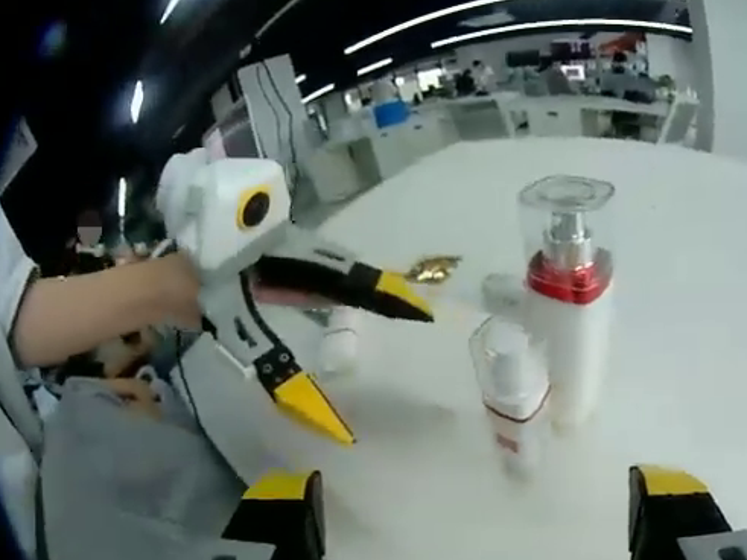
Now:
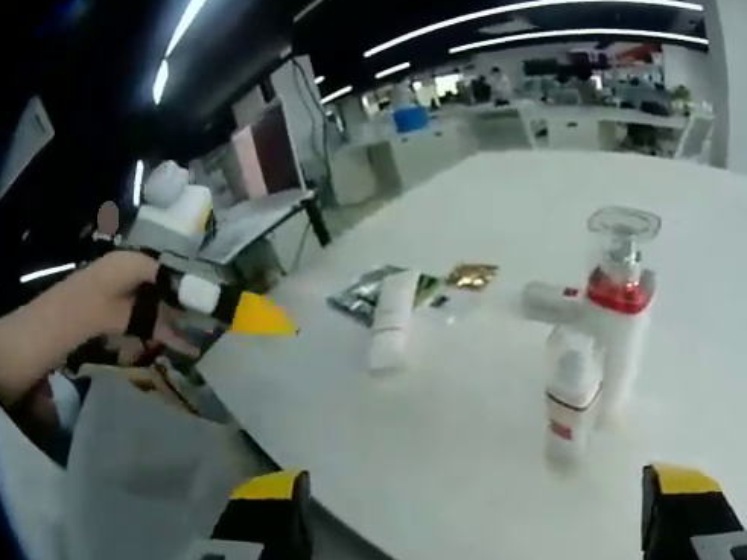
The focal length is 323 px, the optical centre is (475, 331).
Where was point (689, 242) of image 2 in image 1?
[670, 226]
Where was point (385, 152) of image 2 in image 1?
[366, 148]
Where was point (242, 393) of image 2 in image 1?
[208, 399]
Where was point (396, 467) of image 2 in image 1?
[344, 477]
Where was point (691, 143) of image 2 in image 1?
[674, 129]
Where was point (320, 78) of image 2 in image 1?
[301, 77]
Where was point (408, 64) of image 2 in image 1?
[390, 60]
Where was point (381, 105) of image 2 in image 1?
[363, 102]
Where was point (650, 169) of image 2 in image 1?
[627, 153]
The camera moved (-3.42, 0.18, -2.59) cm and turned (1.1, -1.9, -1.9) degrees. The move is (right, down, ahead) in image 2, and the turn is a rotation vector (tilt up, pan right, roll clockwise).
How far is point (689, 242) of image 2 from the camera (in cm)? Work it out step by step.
Same point in image 1: (670, 226)
Lens distortion: too large to triangulate
Estimated depth: about 42.1 cm
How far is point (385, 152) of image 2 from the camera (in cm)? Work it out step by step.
Same point in image 1: (366, 148)
Lens distortion: too large to triangulate
Estimated depth: about 300.3 cm
